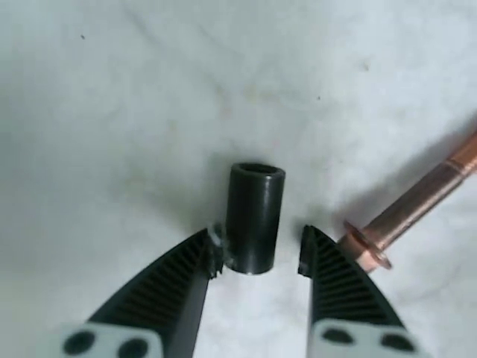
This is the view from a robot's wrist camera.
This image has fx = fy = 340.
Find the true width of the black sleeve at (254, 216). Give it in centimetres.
Around 1.8 centimetres, I'd say.
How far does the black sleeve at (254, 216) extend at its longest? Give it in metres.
Roughly 0.038 metres at its longest.
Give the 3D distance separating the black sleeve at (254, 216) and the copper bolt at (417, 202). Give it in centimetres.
I get 5.3 centimetres.
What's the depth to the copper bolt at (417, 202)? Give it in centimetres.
Depth: 10.9 centimetres.
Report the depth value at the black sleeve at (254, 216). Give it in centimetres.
It's about 11.0 centimetres away.
